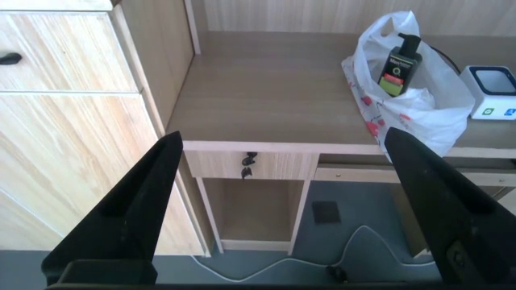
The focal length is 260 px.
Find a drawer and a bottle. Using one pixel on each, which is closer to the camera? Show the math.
Drawer: pixel (63, 41), depth ~ 34.6 cm
Bottle: pixel (404, 60), depth ~ 51.6 cm
Comparison: 34.6 < 51.6
Closer: drawer
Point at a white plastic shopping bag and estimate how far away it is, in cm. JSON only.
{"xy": [429, 111], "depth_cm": 40.5}
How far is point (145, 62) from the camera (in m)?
0.402
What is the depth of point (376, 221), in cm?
104.6
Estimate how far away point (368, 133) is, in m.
0.506
